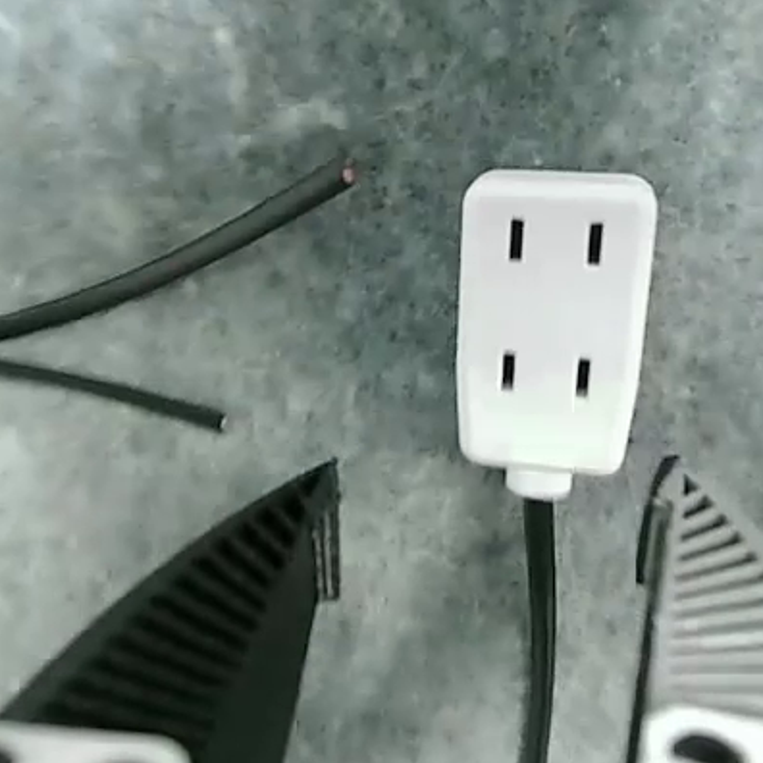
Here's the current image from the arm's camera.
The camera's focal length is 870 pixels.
Input: Which half of a mirrored copy of this photo contains the outlet socket, right or left?
Output: left
Input: Which side of the image has the outlet socket in it, left or right?
Output: right
